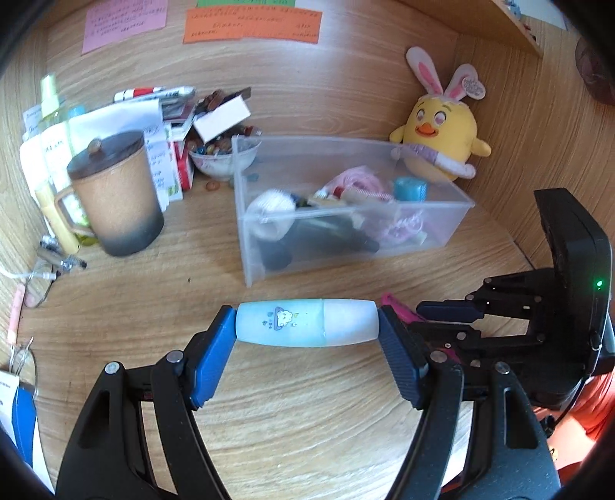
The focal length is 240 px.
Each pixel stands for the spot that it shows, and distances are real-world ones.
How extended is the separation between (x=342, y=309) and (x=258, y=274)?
109 mm

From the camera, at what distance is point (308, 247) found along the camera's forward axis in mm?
196

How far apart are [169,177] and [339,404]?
30.4cm

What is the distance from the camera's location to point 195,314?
0.176 metres

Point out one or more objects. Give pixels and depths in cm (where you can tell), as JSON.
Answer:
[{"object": "yellow chick plush", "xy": [442, 135], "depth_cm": 32.1}, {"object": "clear plastic bin", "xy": [442, 219]}, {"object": "brown lidded mug", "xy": [115, 192], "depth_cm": 15.4}, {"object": "pink scissors", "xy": [400, 310]}]

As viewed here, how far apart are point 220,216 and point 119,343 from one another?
0.181 m

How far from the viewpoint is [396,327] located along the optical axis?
0.306 feet

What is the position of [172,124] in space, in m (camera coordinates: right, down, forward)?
(-0.157, -0.145, 0.214)

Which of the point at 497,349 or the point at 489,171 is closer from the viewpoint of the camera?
the point at 497,349

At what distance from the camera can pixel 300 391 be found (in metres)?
0.145

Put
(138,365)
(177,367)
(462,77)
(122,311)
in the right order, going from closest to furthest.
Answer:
(177,367), (138,365), (122,311), (462,77)

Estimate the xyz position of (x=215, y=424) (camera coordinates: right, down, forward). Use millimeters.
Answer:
(-63, 118, 118)

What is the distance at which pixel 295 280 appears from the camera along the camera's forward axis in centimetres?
21.6

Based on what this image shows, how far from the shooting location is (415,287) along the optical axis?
0.735 ft

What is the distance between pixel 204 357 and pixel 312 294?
0.139m

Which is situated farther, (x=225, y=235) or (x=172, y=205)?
(x=172, y=205)

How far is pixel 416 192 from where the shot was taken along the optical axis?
0.752ft

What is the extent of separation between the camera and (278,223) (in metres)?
0.162
